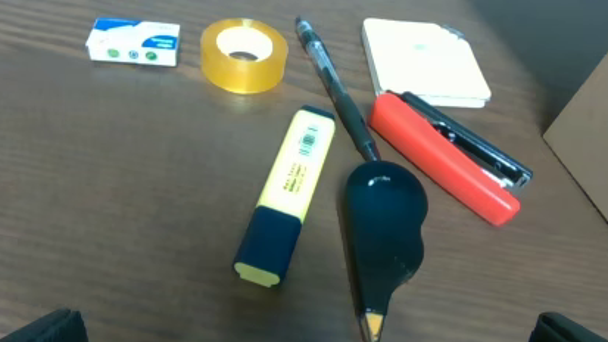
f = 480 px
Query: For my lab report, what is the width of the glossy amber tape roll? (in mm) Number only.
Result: 52
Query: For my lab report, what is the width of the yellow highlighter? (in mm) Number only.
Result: 24
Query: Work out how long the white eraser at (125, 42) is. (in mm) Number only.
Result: 53
